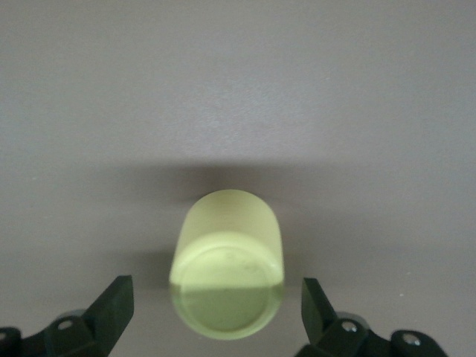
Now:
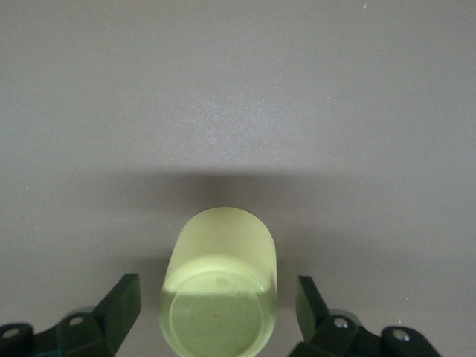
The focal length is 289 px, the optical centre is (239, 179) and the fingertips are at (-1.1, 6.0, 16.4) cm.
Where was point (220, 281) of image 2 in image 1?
[228, 256]
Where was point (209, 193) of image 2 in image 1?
[213, 177]
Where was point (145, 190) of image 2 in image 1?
[149, 176]
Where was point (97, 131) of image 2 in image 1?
[100, 119]
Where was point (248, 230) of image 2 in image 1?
[253, 209]
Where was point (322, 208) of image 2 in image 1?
[324, 187]
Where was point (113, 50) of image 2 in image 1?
[112, 37]
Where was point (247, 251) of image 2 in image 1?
[253, 227]
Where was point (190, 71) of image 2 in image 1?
[189, 56]
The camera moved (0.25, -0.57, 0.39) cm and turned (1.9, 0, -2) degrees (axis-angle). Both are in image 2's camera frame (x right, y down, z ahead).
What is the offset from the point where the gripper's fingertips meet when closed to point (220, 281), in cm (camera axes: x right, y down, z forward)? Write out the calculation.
In image 1: (228, 256)
Lens distortion: small
Without the rotation = (228, 256) rotated by (-1.9, 0, 2) degrees = (225, 266)
Parallax in y = 266 - 281 = -15 px
Pixels from centre = 266 - 179 = 87 px
Depth = (focal length · move down - pixels from centre · move ahead) / parallax = (289 · (-0.57) - 87 · 0.39) / (-15) = (-164.73 - 33.93) / (-15) = -198.66 / (-15) = 13.2 cm
Right of the camera = (x - centre x) · depth / focal length = (220 - 239) · 13.2 / 289 = -0.9 cm
Down from the camera = (y - centre y) · depth / focal length = (281 - 179) · 13.2 / 289 = 4.7 cm
From the fingertips = (right, down, depth) - fingertips = (-0.9, 4.7, 13.2) - (-1.1, 6.0, 16.4) = (0.2, -1.3, -3.2) cm
Would closing now pinch that exact spot? maybe
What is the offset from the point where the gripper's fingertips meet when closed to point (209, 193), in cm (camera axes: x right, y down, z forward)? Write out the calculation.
In image 1: (213, 177)
Lens distortion: small
Without the rotation = (213, 177) rotated by (-1.9, 0, 2) degrees = (213, 186)
Parallax in y = 186 - 193 = -7 px, too small to triangulate
Depth ≈ 21.1 cm
Right of the camera = (x - centre x) · depth / focal length = (209 - 239) · 21.1 / 289 = -2.2 cm
Down from the camera = (y - centre y) · depth / focal length = (193 - 179) · 21.1 / 289 = 1.0 cm
From the fingertips = (right, down, depth) - fingertips = (-2.2, 1.0, 21.1) - (-1.1, 6.0, 16.4) = (-1.1, -5.0, 4.7) cm
Would closing now pinch that exact spot? no
